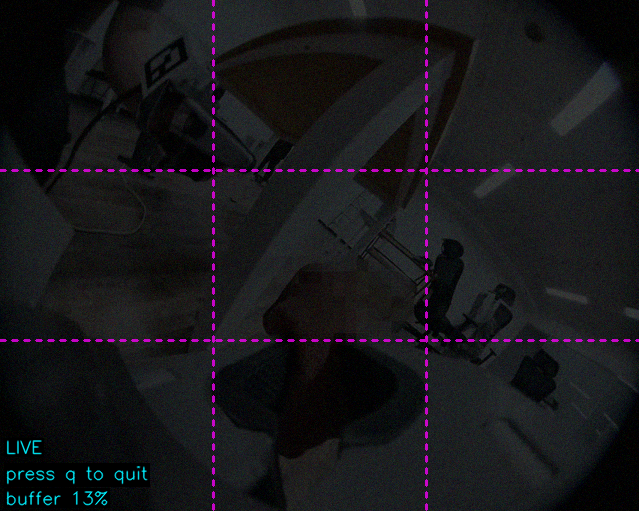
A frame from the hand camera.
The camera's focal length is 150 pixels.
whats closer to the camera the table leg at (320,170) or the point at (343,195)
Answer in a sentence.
Of the table leg at (320,170) and the point at (343,195), the shallower in depth is the table leg at (320,170).

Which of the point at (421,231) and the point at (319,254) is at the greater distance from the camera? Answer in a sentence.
Of the point at (421,231) and the point at (319,254), the one farther from the camera is the point at (421,231).

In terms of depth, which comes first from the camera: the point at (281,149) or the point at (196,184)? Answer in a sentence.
The nearer to the camera, of the point at (281,149) and the point at (196,184), is the point at (196,184).

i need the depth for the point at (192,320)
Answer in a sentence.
From the viewpoint of this photo, the point at (192,320) is 0.32 m away.

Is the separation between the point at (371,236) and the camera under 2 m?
yes

